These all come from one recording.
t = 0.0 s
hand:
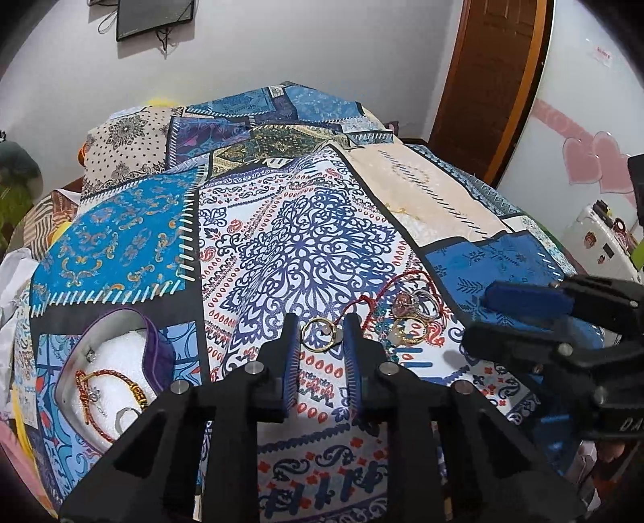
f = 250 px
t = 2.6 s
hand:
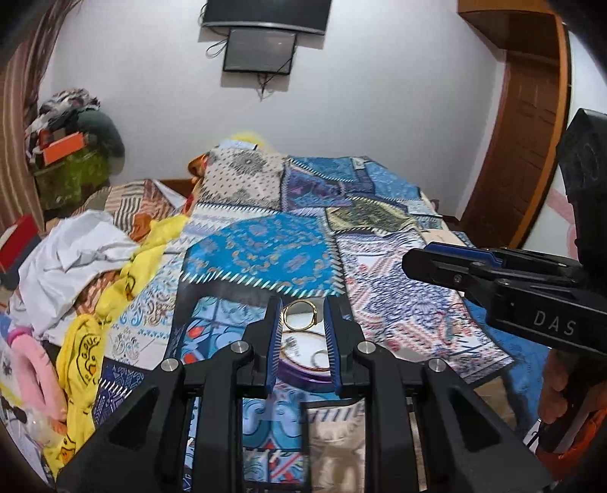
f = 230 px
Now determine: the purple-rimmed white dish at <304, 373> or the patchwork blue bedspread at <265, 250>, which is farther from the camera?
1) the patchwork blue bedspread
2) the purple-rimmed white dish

1

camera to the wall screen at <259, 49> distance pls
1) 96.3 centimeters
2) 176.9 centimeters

1

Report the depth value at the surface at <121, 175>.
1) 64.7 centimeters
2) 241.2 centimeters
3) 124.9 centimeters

3

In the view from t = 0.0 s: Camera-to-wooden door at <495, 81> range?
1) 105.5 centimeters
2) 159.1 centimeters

1

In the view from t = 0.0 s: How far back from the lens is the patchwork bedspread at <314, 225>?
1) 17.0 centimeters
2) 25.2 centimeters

1

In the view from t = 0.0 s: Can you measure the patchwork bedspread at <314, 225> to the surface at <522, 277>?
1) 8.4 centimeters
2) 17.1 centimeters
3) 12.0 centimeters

2

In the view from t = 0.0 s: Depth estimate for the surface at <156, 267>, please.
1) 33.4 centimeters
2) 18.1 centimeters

2

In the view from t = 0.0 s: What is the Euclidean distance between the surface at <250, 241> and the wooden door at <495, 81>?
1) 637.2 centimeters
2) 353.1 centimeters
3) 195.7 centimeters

3

